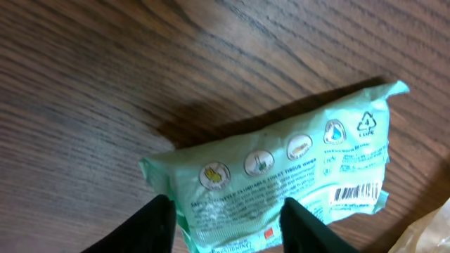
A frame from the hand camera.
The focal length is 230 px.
Input: How far does the white barcode label sit to either side of the jaws?
A: right by 2.9 inches B: left by 2.9 inches
Output: A
Input: What horizontal-and-vertical displacement aligns the gripper with the small green packet?
A: left by 1.6 inches and up by 0.5 inches B: right by 1.6 inches and up by 0.5 inches
Output: B
Input: How far forward until the jaws are level with the white barcode label?
A: 0.4 inches B: 4.2 inches C: 0.9 inches D: 1.9 inches
Output: C
